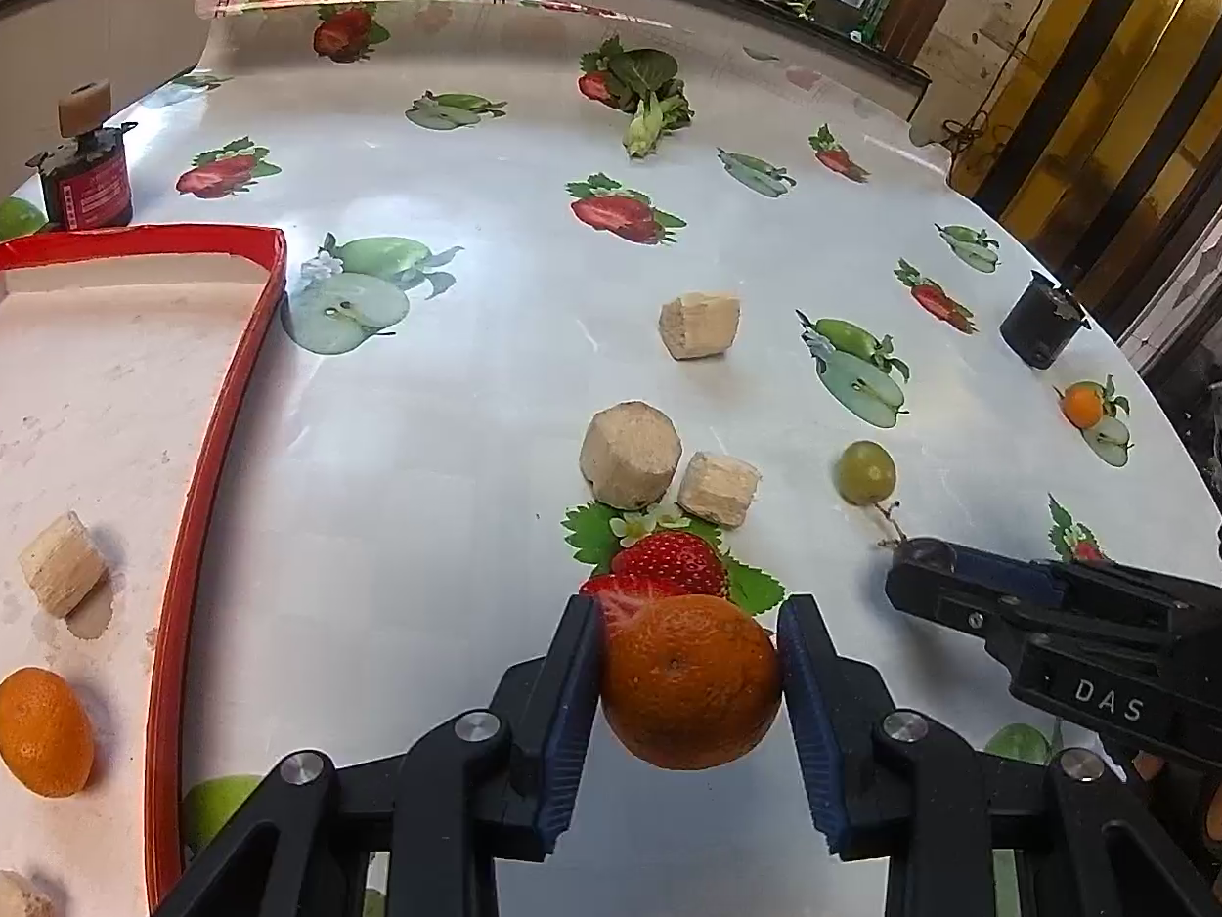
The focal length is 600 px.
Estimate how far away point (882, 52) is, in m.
1.127
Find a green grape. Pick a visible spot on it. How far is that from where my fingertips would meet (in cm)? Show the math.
Where the fingertips would meet: pixel (687, 614), depth ~ 13.1 cm
Green grape: pixel (863, 475), depth ~ 25.4 cm
Ahead = object depth - fingertip depth = 25.4 - 13.1 = 12.3 cm
Right of the fingertips ~ 7.6 cm
Down from the fingertips ~ -2.7 cm
Straight-line distance = sqrt(ahead**2 + right**2 + down**2) = sqrt(12.3**2 + 7.6**2 + (-2.7)**2) = 14.7 cm
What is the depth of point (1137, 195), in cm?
108.3
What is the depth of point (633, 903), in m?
0.130
